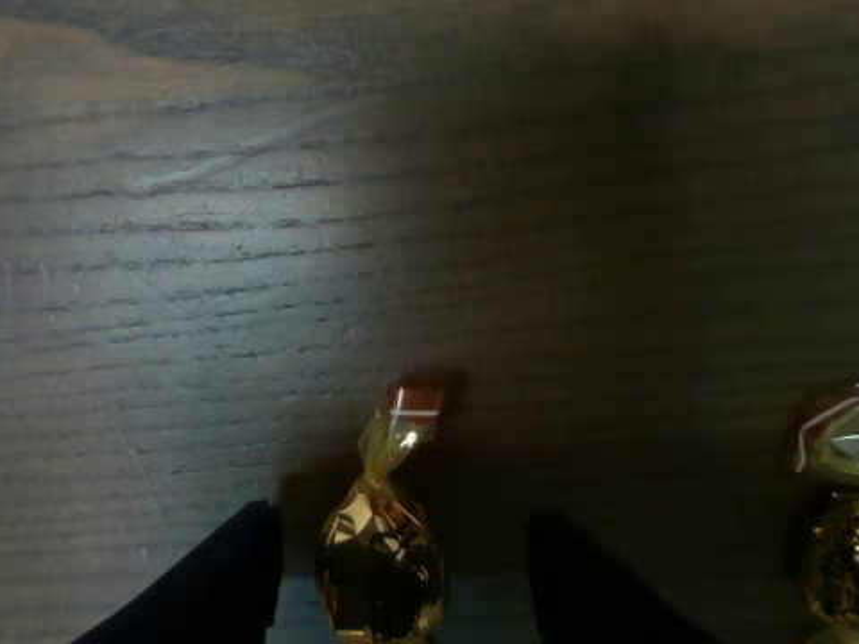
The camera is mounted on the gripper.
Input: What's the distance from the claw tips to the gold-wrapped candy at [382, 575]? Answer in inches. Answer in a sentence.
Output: Right now, the gold-wrapped candy at [382, 575] is 0.7 inches from the gripper tips.
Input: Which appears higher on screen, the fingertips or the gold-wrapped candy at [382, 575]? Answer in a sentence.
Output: The fingertips are higher in the 2D image.
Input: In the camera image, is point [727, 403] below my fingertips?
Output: No.
